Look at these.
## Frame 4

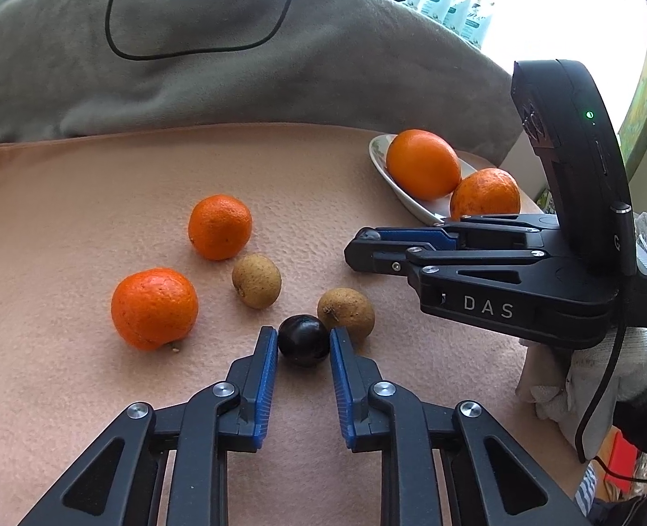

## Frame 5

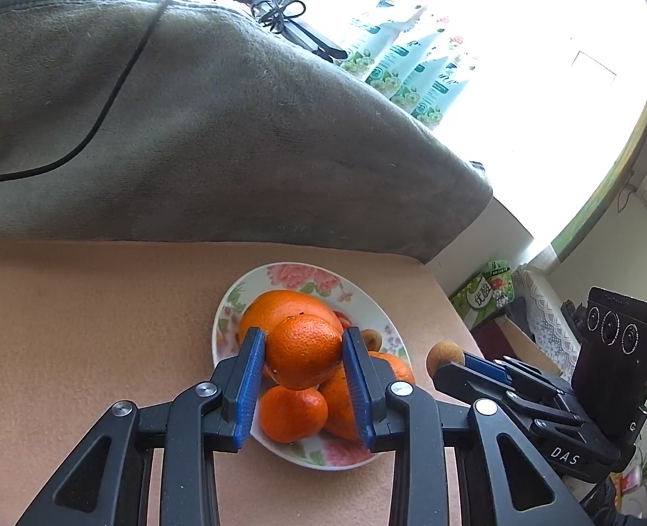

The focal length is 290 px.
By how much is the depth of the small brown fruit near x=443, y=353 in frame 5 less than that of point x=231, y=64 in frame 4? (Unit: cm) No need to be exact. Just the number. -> 5
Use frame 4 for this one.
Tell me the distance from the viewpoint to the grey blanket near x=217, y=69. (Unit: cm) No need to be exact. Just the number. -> 20
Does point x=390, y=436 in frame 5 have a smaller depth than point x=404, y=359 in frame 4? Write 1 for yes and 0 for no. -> 1
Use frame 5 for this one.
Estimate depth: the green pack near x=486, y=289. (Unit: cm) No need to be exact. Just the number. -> 71
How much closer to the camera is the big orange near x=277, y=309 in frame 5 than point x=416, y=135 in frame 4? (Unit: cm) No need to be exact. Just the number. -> 5
